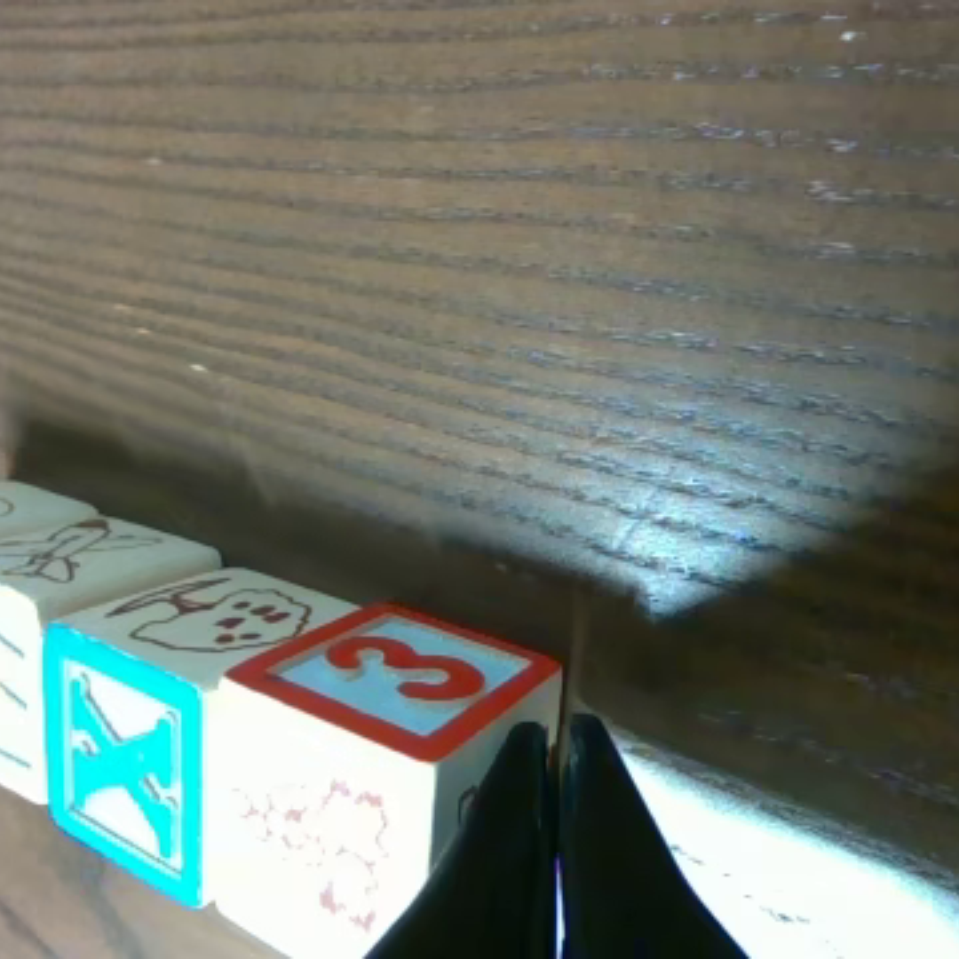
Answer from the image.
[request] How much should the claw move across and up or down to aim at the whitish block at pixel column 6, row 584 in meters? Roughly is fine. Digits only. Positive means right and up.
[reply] (-0.07, 0.01)
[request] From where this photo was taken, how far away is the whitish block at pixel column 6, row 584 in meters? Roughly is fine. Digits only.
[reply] 0.11
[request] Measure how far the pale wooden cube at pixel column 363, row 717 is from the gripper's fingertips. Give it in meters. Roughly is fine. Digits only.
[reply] 0.02
